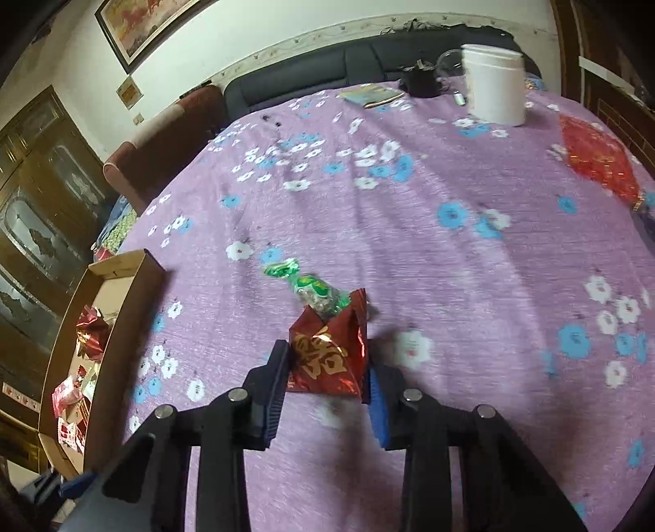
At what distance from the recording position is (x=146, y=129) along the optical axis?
3.041 ft

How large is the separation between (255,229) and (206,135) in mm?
1547

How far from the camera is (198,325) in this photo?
187 millimetres

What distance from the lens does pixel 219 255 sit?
22.4 cm

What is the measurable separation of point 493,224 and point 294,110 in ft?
1.514

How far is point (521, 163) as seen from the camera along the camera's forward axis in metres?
0.168

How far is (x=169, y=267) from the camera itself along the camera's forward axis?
0.252 meters

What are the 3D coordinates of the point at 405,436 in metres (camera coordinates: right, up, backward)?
(0.025, -0.048, -0.064)

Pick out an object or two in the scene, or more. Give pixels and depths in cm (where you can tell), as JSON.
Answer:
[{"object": "flat red bag", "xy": [598, 159]}, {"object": "white jar", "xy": [495, 88]}, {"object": "green-wrapped candy", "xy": [311, 287]}, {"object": "booklet", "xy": [372, 96], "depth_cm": 34.6}, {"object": "dark red foil snack packet", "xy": [328, 352], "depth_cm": 10.6}]

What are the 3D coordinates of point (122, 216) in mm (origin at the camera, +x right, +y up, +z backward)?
(-1819, 599, -1683)

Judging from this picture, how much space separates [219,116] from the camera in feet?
4.383

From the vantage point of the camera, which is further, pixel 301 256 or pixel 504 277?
pixel 301 256

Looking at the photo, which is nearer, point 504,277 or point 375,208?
point 504,277

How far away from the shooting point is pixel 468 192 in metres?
0.170

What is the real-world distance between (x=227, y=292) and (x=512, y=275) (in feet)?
0.668

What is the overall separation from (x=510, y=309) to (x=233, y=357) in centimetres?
17.7

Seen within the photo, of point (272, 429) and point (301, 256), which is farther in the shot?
point (301, 256)

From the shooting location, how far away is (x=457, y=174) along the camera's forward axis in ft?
0.602
